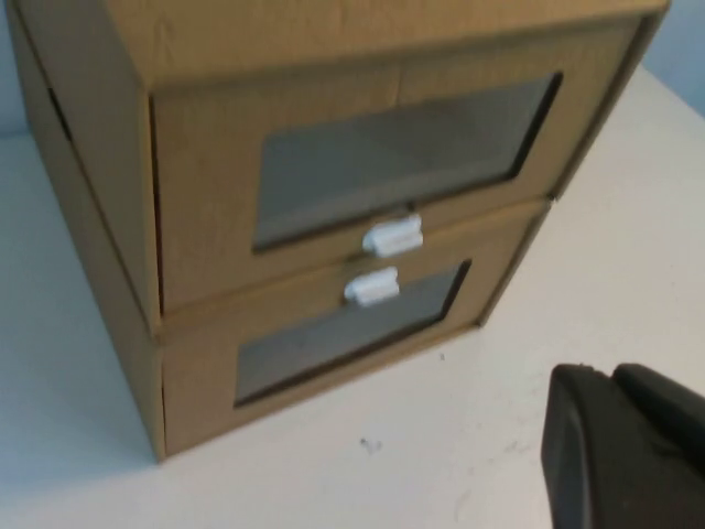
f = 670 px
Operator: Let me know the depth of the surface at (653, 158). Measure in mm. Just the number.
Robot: 767
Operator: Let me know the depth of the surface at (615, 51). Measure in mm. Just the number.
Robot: 359
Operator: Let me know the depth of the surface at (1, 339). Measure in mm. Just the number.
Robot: 468
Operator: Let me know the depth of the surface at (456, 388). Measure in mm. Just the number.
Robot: 522
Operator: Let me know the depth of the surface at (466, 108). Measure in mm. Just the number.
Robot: 347
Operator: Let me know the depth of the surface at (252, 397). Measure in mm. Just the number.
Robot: 454
